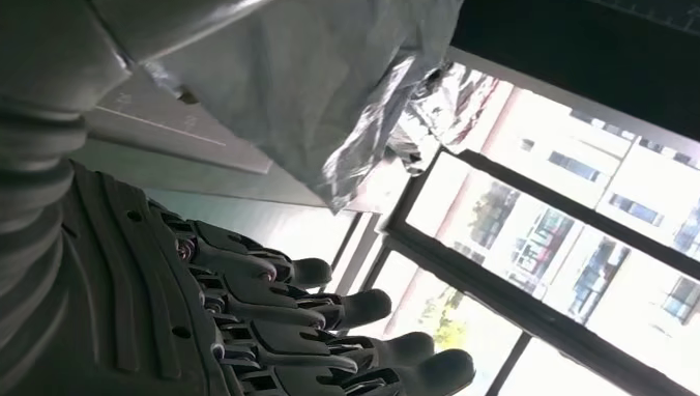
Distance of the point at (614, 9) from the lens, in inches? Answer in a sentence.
The point at (614, 9) sits about 10.3 in away.
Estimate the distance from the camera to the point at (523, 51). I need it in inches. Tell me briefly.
11.1 in from the camera.
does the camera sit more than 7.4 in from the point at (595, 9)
Yes
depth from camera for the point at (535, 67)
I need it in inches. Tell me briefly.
Around 10.9 in.
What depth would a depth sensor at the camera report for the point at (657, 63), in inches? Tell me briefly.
Roughly 9.8 in.
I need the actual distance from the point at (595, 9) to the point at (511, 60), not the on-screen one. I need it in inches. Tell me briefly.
Best guess: 2.2 in.
